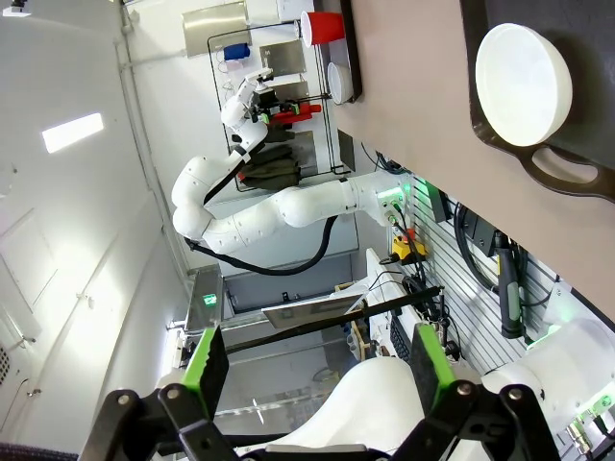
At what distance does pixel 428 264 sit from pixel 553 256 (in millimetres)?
691

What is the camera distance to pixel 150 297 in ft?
10.752

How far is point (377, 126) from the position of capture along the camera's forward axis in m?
0.776

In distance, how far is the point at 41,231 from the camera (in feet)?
5.700

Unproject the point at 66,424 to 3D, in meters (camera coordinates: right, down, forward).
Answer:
(-1.458, 1.110, 1.483)

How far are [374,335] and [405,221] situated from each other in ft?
2.376

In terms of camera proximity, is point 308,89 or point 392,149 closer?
point 392,149

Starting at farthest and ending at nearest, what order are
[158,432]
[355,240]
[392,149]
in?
1. [355,240]
2. [392,149]
3. [158,432]

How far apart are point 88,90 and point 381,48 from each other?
116.68 inches

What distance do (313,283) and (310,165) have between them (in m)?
1.856

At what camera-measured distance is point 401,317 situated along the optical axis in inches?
44.84

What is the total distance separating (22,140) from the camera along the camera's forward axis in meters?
1.588

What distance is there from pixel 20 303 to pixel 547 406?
2198 mm

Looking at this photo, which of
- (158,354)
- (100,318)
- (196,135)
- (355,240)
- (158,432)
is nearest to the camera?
(158,432)

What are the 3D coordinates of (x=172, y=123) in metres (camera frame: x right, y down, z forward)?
(-1.629, -1.338, 3.690)

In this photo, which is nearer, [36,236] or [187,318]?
[36,236]

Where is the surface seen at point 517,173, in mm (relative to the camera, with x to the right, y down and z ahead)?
(238, -75, 352)

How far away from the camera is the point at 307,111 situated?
386.9 cm

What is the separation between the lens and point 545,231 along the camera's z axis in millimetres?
326

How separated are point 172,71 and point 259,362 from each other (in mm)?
3604

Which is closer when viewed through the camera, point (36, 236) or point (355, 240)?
point (36, 236)

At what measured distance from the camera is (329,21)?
2.293ft

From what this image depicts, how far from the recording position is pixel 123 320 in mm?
2592
